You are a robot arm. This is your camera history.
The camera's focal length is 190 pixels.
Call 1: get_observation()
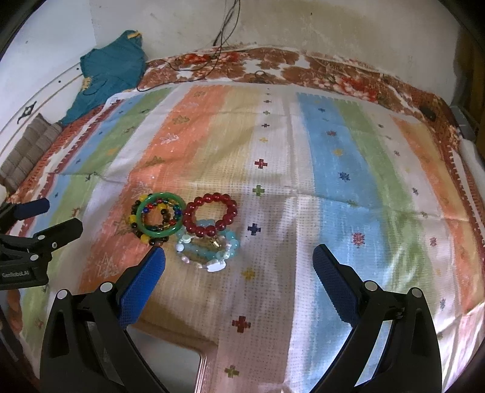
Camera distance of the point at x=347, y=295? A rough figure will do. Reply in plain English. The distance between the camera and the point at x=347, y=295 comes out to 7 cm.
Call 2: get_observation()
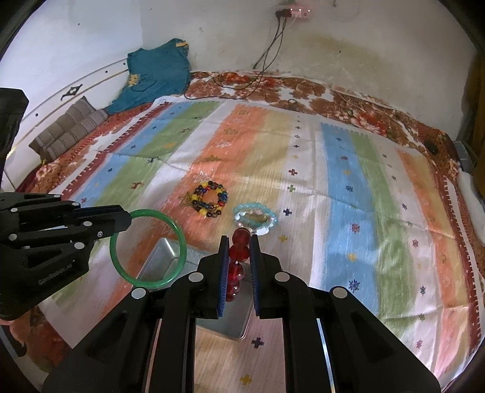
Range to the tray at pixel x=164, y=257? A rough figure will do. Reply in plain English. In camera coordinates, the tray at pixel x=164, y=257 has a depth of 24 cm.
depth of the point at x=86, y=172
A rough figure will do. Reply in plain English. The point at x=86, y=172 sits 41 cm from the camera.
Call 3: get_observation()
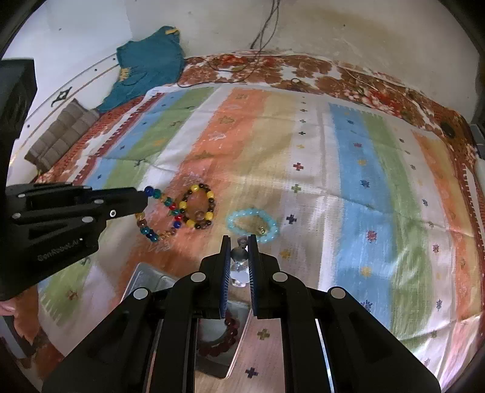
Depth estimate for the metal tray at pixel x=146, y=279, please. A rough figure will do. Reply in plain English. Looking through the camera, the metal tray at pixel x=146, y=279 is about 20 cm away.
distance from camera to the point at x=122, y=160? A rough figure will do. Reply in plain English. The point at x=122, y=160 sits 39 cm from the camera.
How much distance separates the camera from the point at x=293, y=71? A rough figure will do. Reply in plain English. In camera coordinates, the point at x=293, y=71 has a depth of 62 cm.
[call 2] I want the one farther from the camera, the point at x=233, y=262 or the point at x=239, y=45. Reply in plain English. For the point at x=233, y=262 versus the point at x=239, y=45, the deeper object is the point at x=239, y=45.
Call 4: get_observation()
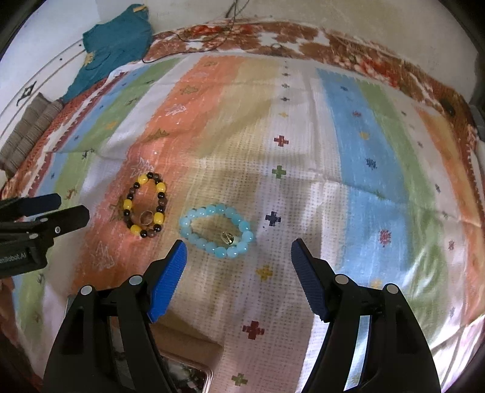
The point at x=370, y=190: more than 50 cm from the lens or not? no
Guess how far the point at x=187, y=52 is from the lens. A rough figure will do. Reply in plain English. From the lens, the point at x=187, y=52 is about 47 cm away.
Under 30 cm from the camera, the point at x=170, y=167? yes
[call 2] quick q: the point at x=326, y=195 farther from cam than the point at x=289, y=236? yes
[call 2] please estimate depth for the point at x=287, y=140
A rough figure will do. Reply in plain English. The camera sees the point at x=287, y=140 at a depth of 50 cm.
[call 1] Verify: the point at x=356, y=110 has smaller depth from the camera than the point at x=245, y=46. yes
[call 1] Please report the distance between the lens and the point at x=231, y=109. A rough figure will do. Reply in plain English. The camera sees the point at x=231, y=109 at a depth of 40 cm.
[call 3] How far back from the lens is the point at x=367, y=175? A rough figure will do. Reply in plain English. Measured from the camera, the point at x=367, y=175 is 32 cm away.
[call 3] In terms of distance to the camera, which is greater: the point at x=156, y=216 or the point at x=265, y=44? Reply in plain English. From the camera's viewpoint, the farther of the point at x=156, y=216 and the point at x=265, y=44 is the point at x=265, y=44.
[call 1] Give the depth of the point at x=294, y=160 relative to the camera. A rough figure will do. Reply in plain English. The point at x=294, y=160 appears at a camera distance of 29 cm.
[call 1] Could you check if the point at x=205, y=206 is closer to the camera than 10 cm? no
